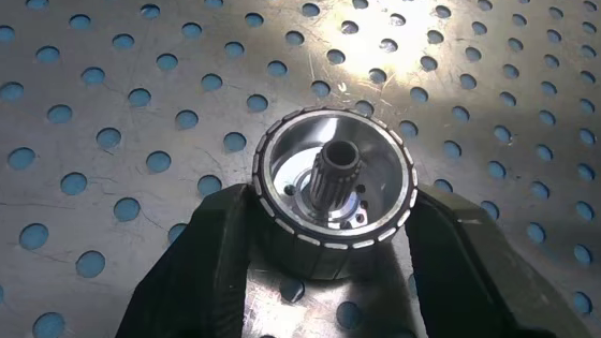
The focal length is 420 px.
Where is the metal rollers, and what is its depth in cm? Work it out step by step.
Pixel: (337, 193)
Opposite edges: (324, 217), (342, 140)
Span in pixels = sqrt((342 - 324)^2 + (217 - 140)^2) = 79 px
Physical span: about 1.9 cm
Depth = focal length * physical span / span in pixels = 420 * 1.9 / 79 = 10.1 cm
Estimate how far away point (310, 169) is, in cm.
10.9
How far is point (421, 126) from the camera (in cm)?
13.3
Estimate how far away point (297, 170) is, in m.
0.109
